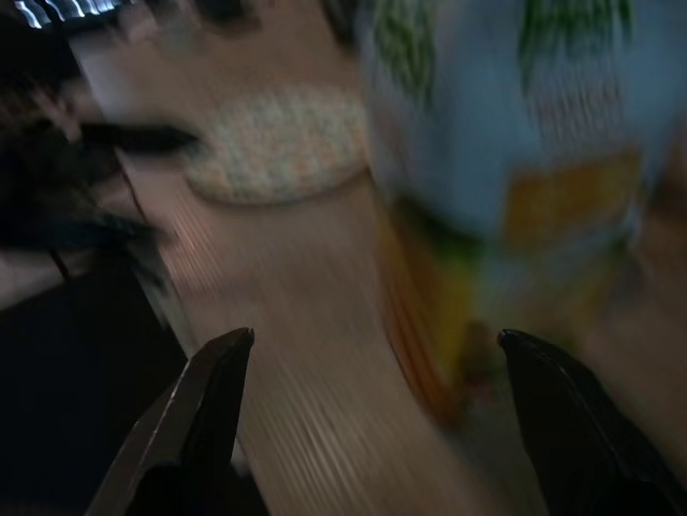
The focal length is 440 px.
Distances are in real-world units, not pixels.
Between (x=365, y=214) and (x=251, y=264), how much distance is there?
0.10 m

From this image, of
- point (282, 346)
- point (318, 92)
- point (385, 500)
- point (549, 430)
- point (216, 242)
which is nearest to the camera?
point (549, 430)

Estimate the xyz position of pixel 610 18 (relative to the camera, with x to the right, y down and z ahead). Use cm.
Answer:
(5.9, -5.2, 9.6)

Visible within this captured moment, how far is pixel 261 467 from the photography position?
0.23 meters

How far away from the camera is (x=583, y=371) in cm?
8.3

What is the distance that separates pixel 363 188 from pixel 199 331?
0.623ft

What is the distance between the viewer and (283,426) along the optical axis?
0.795ft

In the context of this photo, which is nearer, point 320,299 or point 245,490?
point 245,490

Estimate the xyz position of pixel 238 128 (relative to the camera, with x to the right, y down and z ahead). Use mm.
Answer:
(-110, -131, 456)

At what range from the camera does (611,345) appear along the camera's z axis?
0.23 meters

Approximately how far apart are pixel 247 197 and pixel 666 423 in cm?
31.9

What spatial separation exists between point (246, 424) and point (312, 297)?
9.7cm

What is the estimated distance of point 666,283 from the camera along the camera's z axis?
255mm

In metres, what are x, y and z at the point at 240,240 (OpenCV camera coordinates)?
(-0.086, -0.011, 0.364)

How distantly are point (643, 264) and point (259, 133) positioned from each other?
346 millimetres

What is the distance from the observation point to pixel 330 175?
1.266 feet

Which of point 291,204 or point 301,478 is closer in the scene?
point 301,478

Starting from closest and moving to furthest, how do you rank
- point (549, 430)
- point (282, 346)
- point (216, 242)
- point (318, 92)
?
point (549, 430)
point (282, 346)
point (216, 242)
point (318, 92)

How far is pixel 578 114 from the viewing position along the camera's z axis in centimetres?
10.5

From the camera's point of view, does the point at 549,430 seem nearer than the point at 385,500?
Yes

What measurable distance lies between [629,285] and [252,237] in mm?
271

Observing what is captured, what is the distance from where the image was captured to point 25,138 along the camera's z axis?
0.679 feet

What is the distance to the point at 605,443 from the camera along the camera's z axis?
0.07 meters
